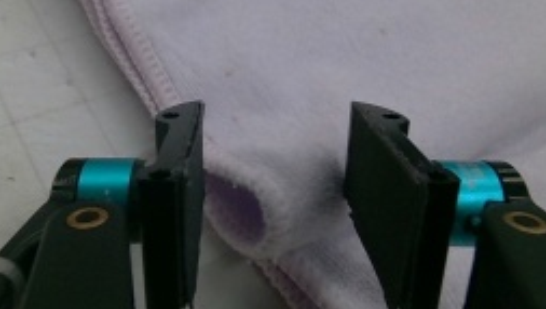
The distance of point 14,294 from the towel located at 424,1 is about 212 mm.
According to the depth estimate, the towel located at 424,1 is 222 mm from the camera.
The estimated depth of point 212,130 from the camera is 121 mm.
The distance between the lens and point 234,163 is 104 mm.
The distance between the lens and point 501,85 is 206 mm.
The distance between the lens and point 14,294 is 62 mm.
